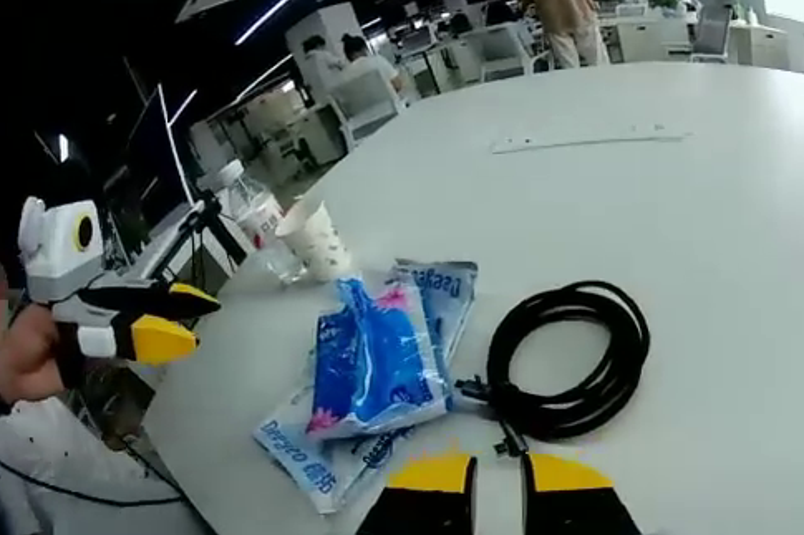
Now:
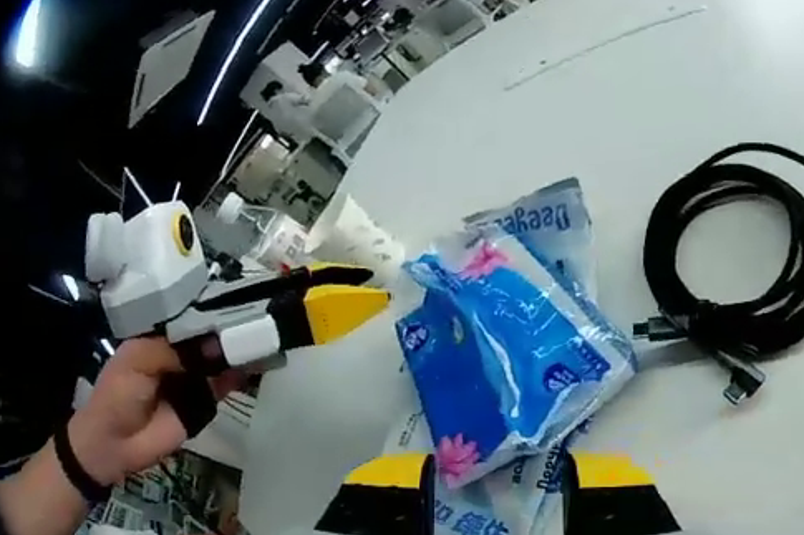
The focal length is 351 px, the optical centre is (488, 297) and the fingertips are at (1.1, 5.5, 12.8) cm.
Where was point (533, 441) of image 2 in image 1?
[362, 424]
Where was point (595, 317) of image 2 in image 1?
[440, 366]
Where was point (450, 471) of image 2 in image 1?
[314, 430]
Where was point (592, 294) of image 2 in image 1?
[447, 349]
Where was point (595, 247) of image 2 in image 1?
[469, 317]
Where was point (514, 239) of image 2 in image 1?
[418, 290]
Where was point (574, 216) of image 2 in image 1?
[463, 290]
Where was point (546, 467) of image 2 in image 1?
[372, 450]
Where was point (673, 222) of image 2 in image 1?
[532, 319]
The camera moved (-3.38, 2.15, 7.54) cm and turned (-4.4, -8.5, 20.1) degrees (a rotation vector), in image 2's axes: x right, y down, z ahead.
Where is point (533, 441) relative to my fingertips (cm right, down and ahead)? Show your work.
Match in image 1: (362, 424)
Lens distortion: too large to triangulate
Depth by eye ≈ 11.8 cm
Right of the camera ≈ 1.6 cm
Down from the camera ≈ 5.2 cm
From the fingertips = (right, down, depth) − fingertips = (1.6, 5.2, 11.8) − (1.1, 5.5, 12.8) = (0.5, -0.3, -1.0) cm
If I closed now, would that point be between the fingertips? yes
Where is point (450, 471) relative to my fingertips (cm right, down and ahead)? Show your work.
Match in image 1: (314, 430)
Lens distortion: too large to triangulate
Depth by eye ≈ 15.4 cm
Right of the camera ≈ -1.9 cm
Down from the camera ≈ 8.4 cm
From the fingertips = (right, down, depth) − fingertips = (-1.9, 8.4, 15.4) − (1.1, 5.5, 12.8) = (-3.0, 2.9, 2.6) cm
If I closed now, would that point be between the fingertips? no
